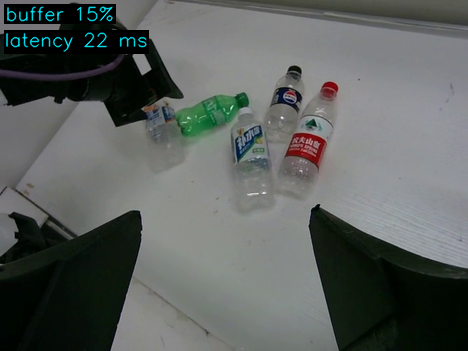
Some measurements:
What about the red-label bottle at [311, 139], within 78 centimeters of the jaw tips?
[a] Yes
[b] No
a
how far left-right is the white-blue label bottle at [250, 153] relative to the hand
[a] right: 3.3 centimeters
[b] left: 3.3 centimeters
a
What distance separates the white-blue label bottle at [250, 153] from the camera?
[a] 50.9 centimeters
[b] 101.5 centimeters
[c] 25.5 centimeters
a
